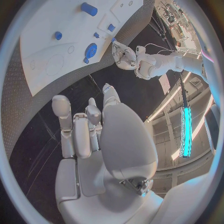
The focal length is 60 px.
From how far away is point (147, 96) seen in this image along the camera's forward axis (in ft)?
3.29

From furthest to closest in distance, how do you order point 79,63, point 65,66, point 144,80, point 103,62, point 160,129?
point 160,129
point 144,80
point 103,62
point 79,63
point 65,66

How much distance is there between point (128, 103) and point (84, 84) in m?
0.78

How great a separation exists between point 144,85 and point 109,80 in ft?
2.07

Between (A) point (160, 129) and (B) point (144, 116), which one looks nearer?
(B) point (144, 116)

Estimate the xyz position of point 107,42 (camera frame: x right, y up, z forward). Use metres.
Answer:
(-0.013, 0.295, 0.257)

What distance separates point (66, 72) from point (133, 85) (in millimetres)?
1024

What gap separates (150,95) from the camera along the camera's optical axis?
98.2 centimetres

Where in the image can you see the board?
(42, 28)

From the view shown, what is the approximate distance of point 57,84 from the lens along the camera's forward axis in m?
0.20

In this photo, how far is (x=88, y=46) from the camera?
0.617 ft

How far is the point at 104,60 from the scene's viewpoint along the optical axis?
1.453 ft

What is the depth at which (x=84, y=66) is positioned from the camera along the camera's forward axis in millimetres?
290

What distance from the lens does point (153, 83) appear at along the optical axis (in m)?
0.92

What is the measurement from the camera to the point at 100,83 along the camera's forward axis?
1106 millimetres

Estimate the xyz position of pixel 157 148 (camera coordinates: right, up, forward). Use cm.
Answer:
(204.7, -124.7, 206.3)

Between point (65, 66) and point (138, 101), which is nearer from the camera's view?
point (65, 66)

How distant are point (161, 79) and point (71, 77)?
4.357 ft
